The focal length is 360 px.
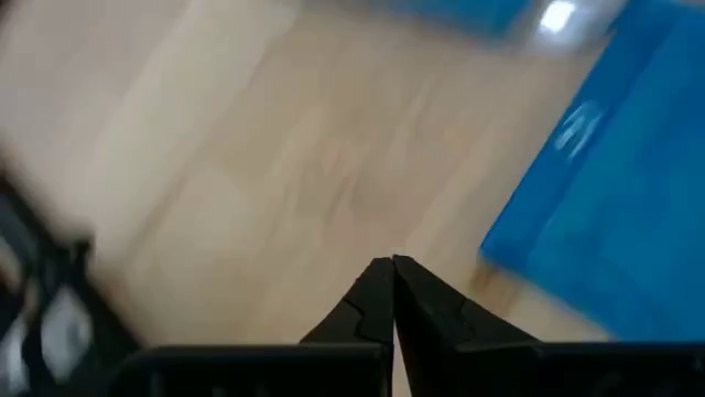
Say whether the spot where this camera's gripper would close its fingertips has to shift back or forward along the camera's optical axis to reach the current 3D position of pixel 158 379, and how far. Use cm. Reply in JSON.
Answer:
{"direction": "back", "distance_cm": 7.3}

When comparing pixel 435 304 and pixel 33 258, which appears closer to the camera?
pixel 435 304

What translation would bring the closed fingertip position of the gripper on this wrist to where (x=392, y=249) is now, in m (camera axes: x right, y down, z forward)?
(0.009, 0.005, 0.074)

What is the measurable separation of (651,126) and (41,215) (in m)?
0.390

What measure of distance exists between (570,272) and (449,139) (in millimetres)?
82

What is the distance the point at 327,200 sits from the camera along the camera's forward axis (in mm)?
199

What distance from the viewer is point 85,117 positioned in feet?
0.902

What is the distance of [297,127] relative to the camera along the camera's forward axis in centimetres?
21.3

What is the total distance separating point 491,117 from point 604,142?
50 mm

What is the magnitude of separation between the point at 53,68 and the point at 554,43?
0.374 meters

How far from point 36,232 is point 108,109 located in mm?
103

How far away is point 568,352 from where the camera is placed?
0.035 metres

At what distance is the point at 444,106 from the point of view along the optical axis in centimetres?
18.7

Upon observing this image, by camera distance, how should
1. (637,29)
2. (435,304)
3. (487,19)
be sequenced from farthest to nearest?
(487,19), (637,29), (435,304)

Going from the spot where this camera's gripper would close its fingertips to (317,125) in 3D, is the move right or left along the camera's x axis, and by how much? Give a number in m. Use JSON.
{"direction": "left", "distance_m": 0.032}

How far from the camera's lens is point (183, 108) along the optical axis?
0.244m

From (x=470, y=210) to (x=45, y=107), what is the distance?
344 millimetres

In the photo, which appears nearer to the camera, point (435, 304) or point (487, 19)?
point (435, 304)

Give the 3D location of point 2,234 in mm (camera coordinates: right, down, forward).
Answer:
(-258, 23, 258)

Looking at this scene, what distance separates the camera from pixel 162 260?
0.230 metres

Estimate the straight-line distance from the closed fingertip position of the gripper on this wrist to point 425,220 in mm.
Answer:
76

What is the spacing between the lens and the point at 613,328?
0.459 ft

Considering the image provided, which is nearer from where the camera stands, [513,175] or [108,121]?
[513,175]

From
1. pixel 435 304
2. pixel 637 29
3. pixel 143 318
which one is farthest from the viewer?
pixel 143 318

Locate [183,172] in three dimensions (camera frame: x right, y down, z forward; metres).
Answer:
(-0.114, -0.020, 0.236)

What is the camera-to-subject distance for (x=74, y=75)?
28.7cm

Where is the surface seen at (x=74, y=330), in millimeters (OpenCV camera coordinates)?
(-172, 78, 215)
